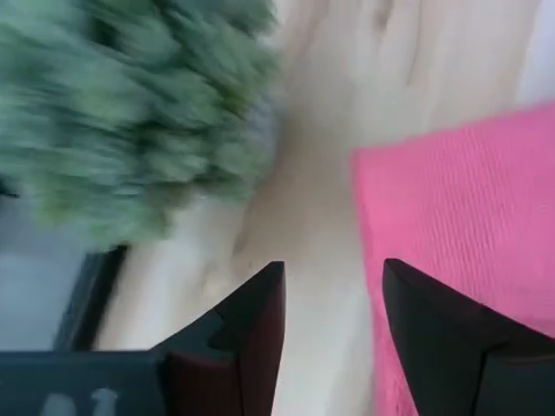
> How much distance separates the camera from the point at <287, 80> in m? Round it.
The point at <287, 80> has a depth from the camera of 0.25 m.
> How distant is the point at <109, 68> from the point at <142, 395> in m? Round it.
The direct distance between the point at <142, 395> and the point at <109, 68> works out to 0.13 m.
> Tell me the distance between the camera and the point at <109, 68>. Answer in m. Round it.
The point at <109, 68> is at a depth of 0.13 m.
